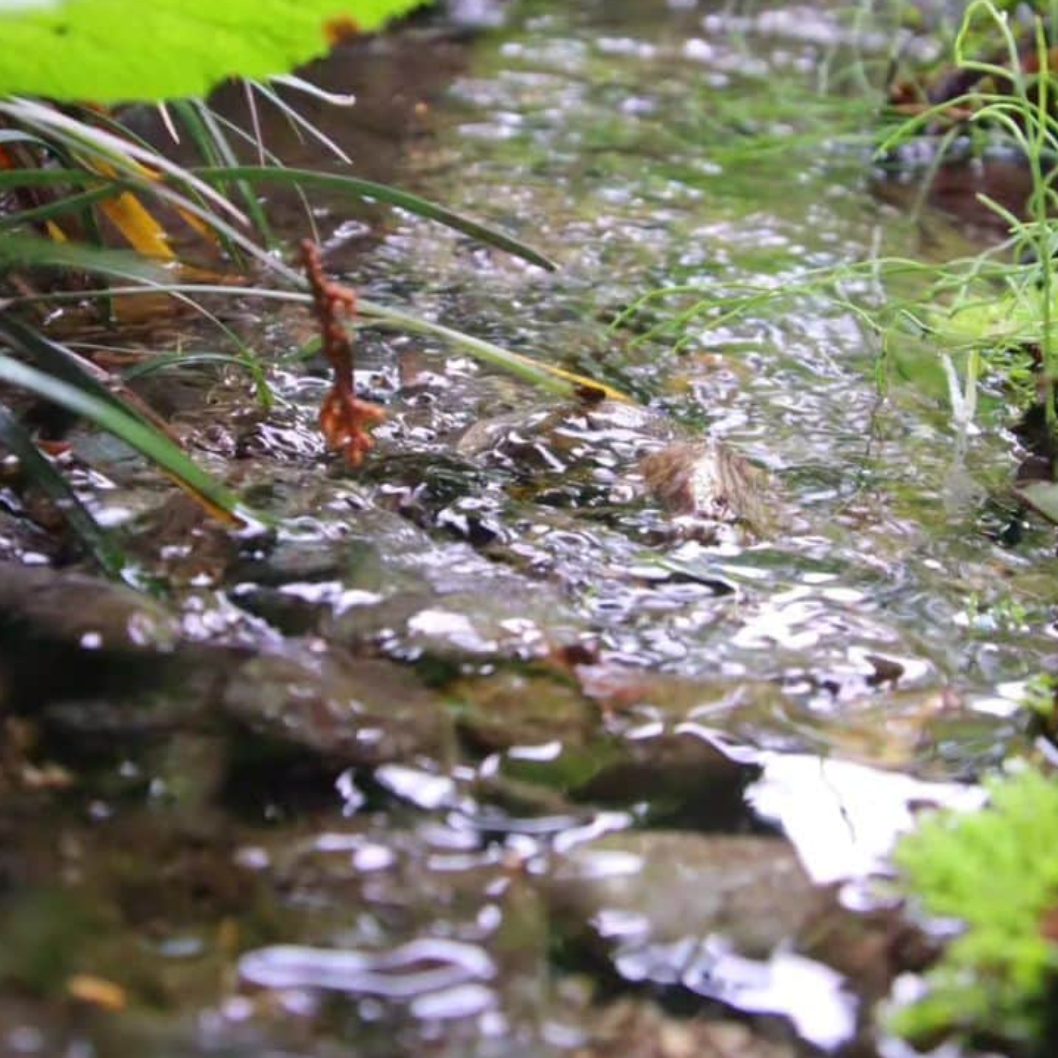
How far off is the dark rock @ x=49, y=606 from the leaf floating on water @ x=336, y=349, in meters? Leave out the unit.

0.123

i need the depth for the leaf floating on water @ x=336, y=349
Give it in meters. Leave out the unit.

0.760

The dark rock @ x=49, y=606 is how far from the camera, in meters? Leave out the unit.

0.728

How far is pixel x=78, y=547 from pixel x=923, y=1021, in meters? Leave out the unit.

0.324

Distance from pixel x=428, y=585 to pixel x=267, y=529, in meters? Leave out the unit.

0.062

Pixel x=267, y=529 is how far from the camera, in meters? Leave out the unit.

0.796

